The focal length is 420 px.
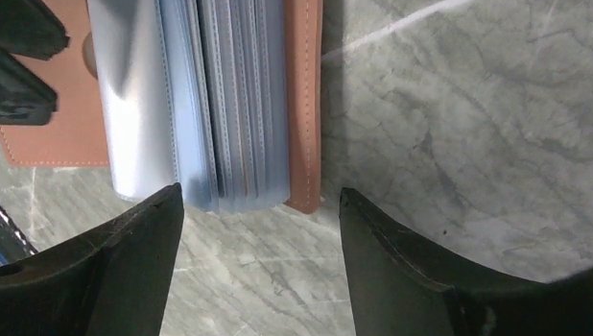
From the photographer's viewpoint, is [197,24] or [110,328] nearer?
[110,328]

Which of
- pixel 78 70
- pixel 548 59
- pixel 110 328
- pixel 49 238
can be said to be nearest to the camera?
pixel 110 328

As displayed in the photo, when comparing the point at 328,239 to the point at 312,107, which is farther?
the point at 328,239

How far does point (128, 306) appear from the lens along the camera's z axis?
9.4 cm

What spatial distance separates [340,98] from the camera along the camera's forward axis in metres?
0.139

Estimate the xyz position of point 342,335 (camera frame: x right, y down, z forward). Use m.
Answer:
(0.020, 0.074, 0.189)

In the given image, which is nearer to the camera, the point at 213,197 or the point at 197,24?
the point at 197,24

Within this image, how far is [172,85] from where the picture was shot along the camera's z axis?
0.129 m

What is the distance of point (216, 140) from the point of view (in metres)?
0.136

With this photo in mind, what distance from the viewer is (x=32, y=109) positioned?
11.7cm

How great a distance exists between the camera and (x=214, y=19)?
118 mm

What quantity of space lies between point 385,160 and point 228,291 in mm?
119

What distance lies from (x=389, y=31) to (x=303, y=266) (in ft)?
0.342

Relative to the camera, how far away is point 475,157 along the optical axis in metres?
0.127

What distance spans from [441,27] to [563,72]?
0.032 metres

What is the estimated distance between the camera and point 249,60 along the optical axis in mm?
125

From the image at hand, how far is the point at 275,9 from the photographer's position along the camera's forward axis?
0.398ft

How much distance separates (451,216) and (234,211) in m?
0.073

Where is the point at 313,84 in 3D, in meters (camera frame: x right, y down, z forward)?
(0.005, -0.026, 0.131)

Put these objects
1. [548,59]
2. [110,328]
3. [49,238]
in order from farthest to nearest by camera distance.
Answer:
[49,238]
[548,59]
[110,328]

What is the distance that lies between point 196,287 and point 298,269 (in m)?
0.075

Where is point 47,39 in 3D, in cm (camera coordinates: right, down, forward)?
(-8.7, -4.5, 13.7)

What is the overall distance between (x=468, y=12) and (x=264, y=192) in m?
0.082
